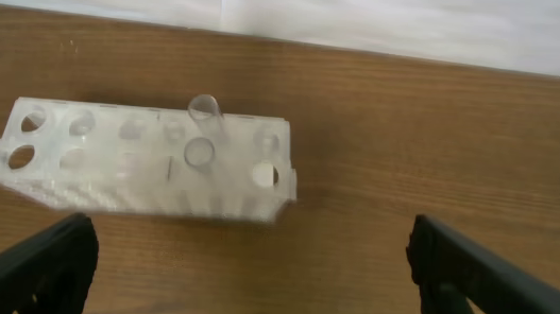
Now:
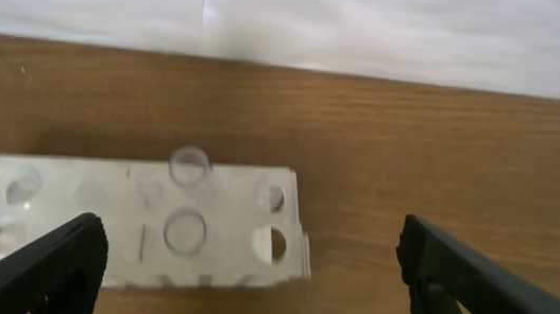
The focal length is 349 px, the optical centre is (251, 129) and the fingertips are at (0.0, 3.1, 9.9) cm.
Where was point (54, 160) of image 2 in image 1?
[103, 106]
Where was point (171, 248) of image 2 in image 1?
[189, 164]
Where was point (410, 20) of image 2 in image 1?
[404, 0]
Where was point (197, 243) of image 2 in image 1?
[208, 159]
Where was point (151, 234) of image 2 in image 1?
[176, 163]
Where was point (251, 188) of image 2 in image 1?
[253, 132]
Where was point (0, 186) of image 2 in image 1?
[66, 123]
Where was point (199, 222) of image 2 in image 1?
[209, 145]
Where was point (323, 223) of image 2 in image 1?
[321, 176]
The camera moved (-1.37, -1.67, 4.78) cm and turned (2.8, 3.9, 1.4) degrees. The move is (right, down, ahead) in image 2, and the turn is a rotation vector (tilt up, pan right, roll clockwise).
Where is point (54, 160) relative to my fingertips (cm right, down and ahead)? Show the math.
Match in image 1: (103, 106)
Lens distortion: small
With the camera's turn undone = (103, 106) rotated by (-2.8, -3.9, -1.4) degrees = (74, 127)
Parallax in y = 127 − 160 = -33 px
Pixels from centre = 127 − 129 = -2 px
Depth = (focal length × move down − pixels from centre × move ahead) ÷ parallax = (349 × (-1.67) − (-2) × 4.78) ÷ (-33) = (-582.83 − (-9.56)) ÷ (-33) = -573.27 ÷ (-33) = 17.4 cm
Right of the camera = (x − centre x) × depth ÷ focal length = (54 − 251) × 17.4 ÷ 349 = -9.8 cm
Down from the camera = (y − centre y) × depth ÷ focal length = (160 − 129) × 17.4 ÷ 349 = 1.5 cm
From the fingertips = (right, down, depth) − fingertips = (-9.8, 1.5, 17.4) − (0.0, 3.1, 9.9) = (-9.8, -1.6, 7.5) cm
Between the fingers? no
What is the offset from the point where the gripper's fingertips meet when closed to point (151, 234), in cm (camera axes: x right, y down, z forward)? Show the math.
Match in image 1: (176, 163)
Lens distortion: small
With the camera's turn undone = (176, 163) rotated by (-2.8, -3.9, -1.4) degrees = (151, 183)
Parallax in y = 183 − 234 = -51 px
Pixels from centre = 183 − 129 = 54 px
Depth = (focal length × move down − pixels from centre × move ahead) ÷ parallax = (349 × (-1.67) − 54 × 4.78) ÷ (-51) = (-582.83 − 258.12) ÷ (-51) = -840.95 ÷ (-51) = 16.5 cm
Right of the camera = (x − centre x) × depth ÷ focal length = (151 − 251) × 16.5 ÷ 349 = -4.7 cm
Down from the camera = (y − centre y) × depth ÷ focal length = (234 − 129) × 16.5 ÷ 349 = 5.0 cm
From the fingertips = (right, down, depth) − fingertips = (-4.7, 5.0, 16.5) − (0.0, 3.1, 9.9) = (-4.7, 1.9, 6.6) cm
Between the fingers? no
